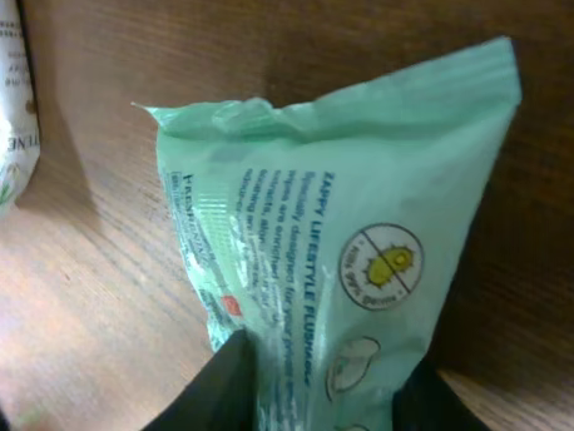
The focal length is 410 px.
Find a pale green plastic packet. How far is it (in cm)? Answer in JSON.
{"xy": [333, 206], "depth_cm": 6.8}
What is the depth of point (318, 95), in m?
0.10
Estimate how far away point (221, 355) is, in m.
0.08
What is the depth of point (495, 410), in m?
0.09
